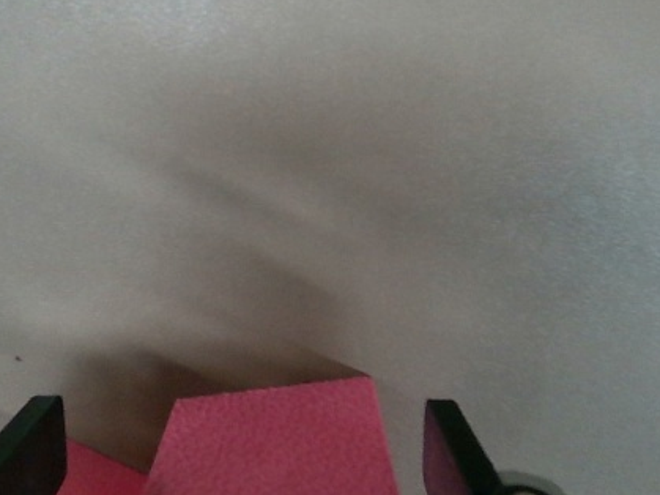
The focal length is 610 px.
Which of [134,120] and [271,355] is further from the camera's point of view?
[271,355]

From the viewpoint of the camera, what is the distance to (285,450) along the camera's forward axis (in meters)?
0.156

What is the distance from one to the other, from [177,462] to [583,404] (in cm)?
12.2

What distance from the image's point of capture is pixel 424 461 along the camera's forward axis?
0.156m

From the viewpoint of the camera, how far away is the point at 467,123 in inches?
6.59

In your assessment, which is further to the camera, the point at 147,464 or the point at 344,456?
the point at 147,464

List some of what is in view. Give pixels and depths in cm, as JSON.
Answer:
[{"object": "red block", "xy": [279, 462], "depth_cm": 15.2}]

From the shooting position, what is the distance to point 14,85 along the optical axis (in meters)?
0.158

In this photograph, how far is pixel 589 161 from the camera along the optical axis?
0.172 metres

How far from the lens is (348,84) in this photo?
163 millimetres

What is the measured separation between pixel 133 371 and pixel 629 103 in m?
0.161

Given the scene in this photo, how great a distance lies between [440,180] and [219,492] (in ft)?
0.322

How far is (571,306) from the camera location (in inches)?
7.27

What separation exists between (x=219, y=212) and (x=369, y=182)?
4.3 centimetres

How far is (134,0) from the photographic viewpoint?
0.153 meters

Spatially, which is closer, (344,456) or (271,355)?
(344,456)

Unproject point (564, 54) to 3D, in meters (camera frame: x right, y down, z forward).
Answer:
(0.062, -0.051, 0.163)

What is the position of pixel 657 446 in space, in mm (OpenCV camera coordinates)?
(100, 61, 200)
